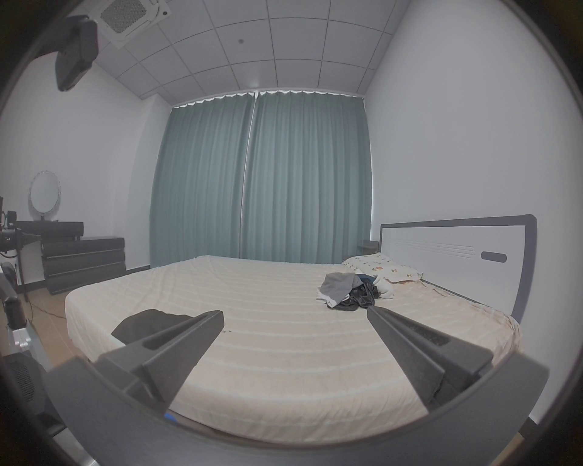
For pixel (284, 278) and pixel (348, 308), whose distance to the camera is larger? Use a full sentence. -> Of the pair pixel (284, 278) and pixel (348, 308), the one farther out is pixel (284, 278).
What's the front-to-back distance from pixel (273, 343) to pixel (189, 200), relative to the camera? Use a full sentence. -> The front-to-back separation from pixel (273, 343) back to pixel (189, 200) is 158.3 centimeters.
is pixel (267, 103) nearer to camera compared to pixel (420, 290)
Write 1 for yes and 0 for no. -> 0
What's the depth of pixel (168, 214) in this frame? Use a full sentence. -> The camera is separated from pixel (168, 214) by 201.2 centimeters.
